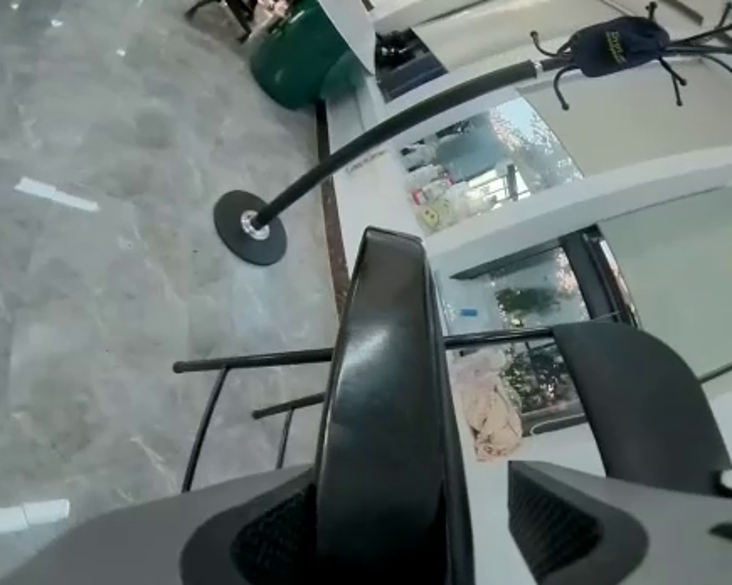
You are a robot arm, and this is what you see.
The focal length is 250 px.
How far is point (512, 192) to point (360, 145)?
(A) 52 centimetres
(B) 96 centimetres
B

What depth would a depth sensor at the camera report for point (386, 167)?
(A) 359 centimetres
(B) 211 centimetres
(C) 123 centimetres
C

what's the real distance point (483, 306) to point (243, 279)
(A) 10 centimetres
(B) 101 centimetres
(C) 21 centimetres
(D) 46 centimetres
B

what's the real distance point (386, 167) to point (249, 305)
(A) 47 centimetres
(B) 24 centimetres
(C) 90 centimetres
C

